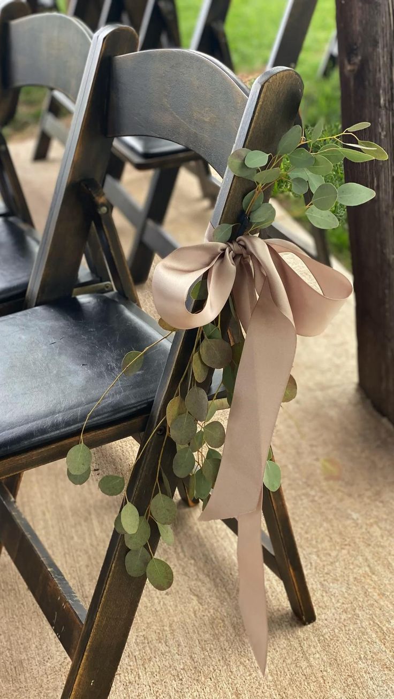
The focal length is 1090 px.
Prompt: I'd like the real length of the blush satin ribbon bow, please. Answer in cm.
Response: 50

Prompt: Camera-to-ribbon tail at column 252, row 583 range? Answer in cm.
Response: 139

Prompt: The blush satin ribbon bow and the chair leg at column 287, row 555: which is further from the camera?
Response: chair leg

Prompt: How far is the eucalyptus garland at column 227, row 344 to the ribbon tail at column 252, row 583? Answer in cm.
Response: 32

